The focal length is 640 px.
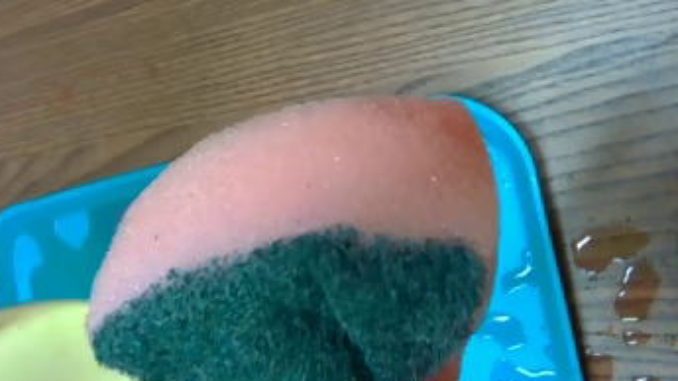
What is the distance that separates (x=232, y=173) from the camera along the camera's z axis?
0.260ft

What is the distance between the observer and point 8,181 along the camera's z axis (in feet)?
1.598

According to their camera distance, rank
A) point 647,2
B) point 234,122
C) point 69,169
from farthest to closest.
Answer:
point 69,169
point 234,122
point 647,2

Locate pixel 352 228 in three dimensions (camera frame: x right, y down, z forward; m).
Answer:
(0.002, 0.004, 0.071)

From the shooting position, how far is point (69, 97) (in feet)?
1.479

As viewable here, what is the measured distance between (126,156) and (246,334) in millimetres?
389

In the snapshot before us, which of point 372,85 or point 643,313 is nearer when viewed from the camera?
point 643,313

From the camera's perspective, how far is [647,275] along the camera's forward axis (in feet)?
0.992

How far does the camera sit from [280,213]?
0.073m

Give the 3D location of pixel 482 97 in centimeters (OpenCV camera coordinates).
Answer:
(7.4, -4.8, 32.7)

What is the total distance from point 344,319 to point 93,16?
421mm

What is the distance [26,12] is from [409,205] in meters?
0.469

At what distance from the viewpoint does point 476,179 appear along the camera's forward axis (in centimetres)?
8.3

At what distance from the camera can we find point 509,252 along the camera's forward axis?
327mm

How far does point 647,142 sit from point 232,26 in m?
0.241

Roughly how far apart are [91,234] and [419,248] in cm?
42.3

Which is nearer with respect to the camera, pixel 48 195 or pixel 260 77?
pixel 260 77

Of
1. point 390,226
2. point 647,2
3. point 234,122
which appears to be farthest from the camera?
point 234,122

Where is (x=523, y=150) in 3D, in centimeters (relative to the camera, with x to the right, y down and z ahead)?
(9.2, -2.0, 31.3)

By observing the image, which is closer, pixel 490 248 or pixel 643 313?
pixel 490 248

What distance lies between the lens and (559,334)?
0.319m

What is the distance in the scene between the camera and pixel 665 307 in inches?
11.83
